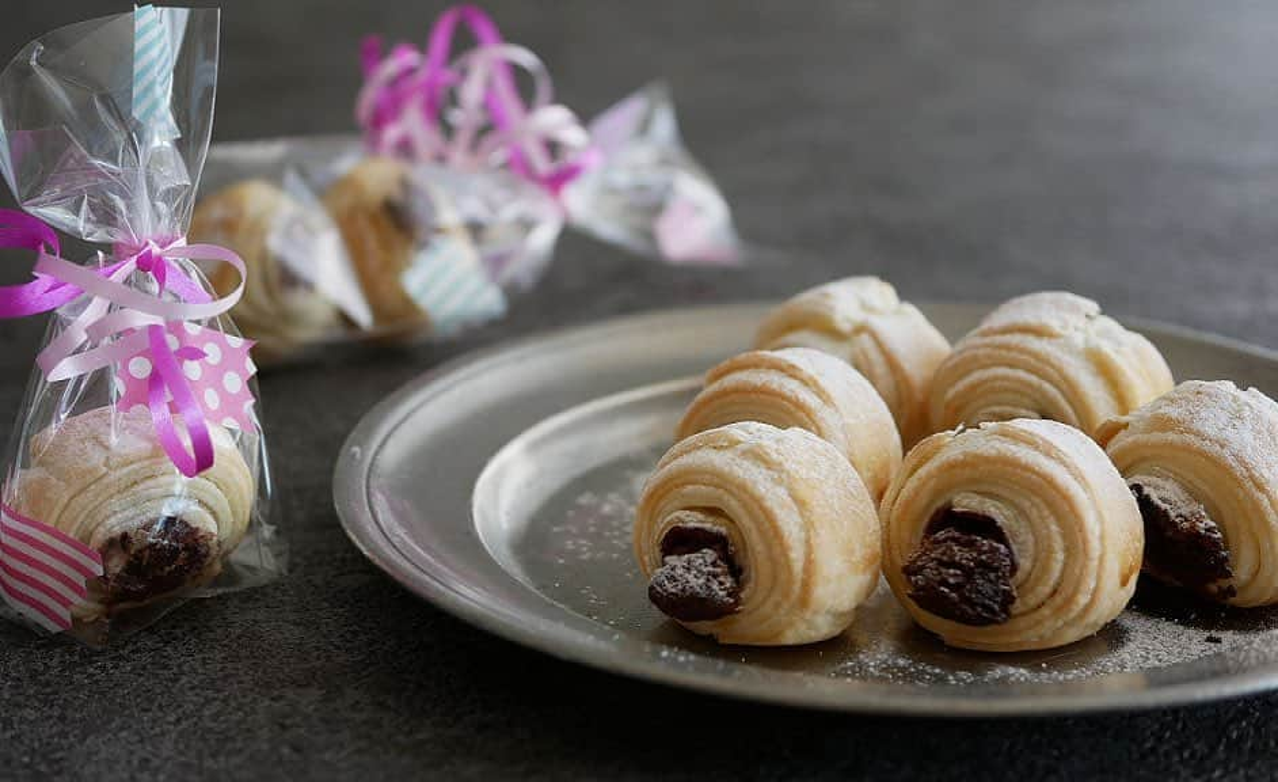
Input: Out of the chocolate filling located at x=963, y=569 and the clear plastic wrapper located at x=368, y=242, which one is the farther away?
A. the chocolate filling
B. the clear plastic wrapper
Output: B.
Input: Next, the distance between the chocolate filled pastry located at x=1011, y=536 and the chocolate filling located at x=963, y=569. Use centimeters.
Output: 1.2 centimeters
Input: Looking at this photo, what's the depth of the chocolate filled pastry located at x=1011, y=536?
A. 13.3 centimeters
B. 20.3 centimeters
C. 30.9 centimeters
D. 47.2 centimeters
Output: D.
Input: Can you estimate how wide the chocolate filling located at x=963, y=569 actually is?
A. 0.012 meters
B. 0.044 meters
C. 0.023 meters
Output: C.
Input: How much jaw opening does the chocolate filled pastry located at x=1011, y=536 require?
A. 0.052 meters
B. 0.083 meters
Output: A.
